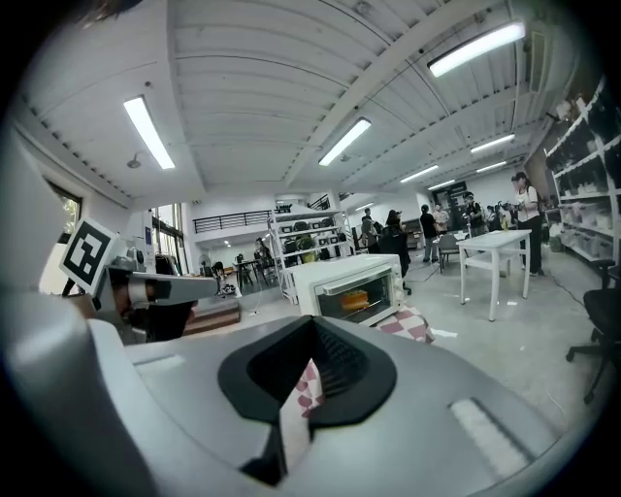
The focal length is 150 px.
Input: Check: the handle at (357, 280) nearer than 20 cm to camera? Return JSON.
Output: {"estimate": false}
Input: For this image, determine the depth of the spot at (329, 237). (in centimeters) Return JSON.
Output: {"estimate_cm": 350.9}
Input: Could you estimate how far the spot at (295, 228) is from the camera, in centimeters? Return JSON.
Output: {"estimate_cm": 316.1}
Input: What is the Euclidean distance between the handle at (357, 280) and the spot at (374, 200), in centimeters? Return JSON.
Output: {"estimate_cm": 493.6}
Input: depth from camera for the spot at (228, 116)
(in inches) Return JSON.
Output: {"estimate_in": 52.4}
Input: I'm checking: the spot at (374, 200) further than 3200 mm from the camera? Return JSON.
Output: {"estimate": true}
